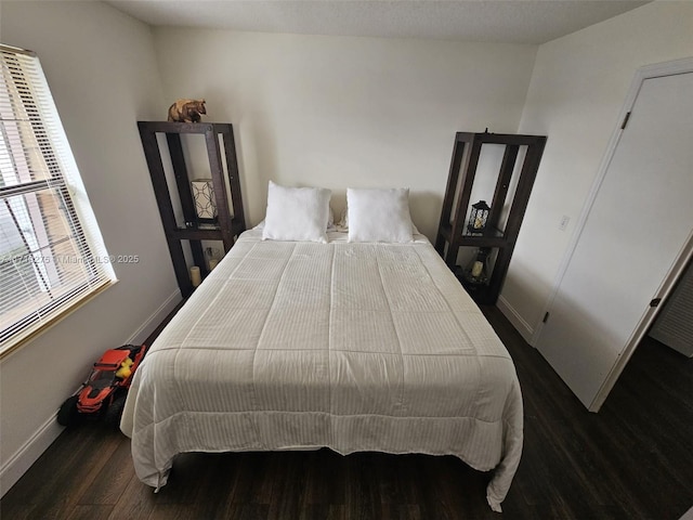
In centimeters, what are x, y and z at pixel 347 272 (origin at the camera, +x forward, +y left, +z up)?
(186, 0, -8)

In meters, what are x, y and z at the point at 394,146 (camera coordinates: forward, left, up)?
(2.56, -0.44, 1.03)

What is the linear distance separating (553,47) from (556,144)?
0.73 meters

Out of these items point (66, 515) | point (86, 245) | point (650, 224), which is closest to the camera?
point (66, 515)

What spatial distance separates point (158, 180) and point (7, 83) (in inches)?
39.7

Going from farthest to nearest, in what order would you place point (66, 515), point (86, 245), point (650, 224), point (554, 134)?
point (554, 134) > point (86, 245) > point (650, 224) > point (66, 515)

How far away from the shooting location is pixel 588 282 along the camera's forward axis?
5.88 feet

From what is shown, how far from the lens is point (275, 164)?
2596 mm

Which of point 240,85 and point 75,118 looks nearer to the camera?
point 75,118

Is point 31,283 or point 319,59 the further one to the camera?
point 319,59

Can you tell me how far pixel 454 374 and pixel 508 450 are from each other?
1.45 feet

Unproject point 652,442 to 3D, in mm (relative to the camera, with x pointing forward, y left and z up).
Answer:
(1560, -1705, -1017)

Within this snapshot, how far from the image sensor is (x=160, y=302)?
2.41 m

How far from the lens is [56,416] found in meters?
1.49

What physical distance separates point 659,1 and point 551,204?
1.13m

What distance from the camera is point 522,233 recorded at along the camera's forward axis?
2.45 metres

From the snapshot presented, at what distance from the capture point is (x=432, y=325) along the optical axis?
4.50 feet

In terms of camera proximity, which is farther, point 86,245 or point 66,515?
point 86,245

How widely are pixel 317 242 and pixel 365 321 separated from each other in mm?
1071

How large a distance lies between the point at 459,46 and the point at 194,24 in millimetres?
2062

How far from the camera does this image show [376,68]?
91.4 inches

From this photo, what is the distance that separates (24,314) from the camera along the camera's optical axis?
1.34 metres

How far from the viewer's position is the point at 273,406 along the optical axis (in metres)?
1.19
